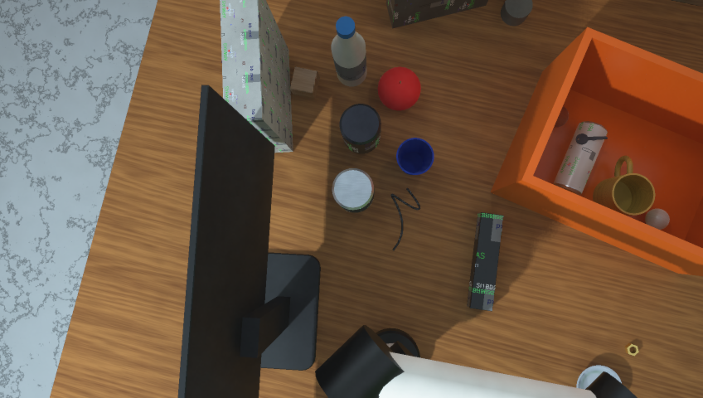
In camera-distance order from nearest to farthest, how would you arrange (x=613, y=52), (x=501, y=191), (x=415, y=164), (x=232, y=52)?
1. (x=232, y=52)
2. (x=613, y=52)
3. (x=501, y=191)
4. (x=415, y=164)

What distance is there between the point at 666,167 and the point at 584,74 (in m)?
0.257

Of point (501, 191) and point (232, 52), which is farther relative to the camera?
point (501, 191)

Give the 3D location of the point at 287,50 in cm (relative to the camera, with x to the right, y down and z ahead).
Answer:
(-12.6, -29.3, 104.0)

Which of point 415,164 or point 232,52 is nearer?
point 232,52

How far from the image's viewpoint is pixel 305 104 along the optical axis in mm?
1053

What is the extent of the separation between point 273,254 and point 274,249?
14 mm

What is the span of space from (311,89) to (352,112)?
121mm

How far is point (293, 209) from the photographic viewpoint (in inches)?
40.89

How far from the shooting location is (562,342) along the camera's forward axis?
998 millimetres

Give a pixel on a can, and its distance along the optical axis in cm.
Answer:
[361, 128], 93.3 cm

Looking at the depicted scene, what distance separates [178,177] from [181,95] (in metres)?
0.166

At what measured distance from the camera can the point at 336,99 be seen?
1.051 m

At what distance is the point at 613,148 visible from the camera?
40.04 inches

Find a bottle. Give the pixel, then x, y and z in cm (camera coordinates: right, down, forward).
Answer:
[349,53], at (-0.3, -24.5, 88.9)

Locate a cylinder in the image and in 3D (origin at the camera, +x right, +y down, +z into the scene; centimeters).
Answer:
(516,12), at (31.4, -35.7, 100.9)

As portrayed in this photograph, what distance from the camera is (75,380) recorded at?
3.390 ft

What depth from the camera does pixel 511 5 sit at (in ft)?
3.314

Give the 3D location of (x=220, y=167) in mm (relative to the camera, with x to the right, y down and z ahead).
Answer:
(-152, -36, 615)

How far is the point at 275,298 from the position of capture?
3.199 ft

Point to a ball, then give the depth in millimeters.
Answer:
[657,218], 967 millimeters
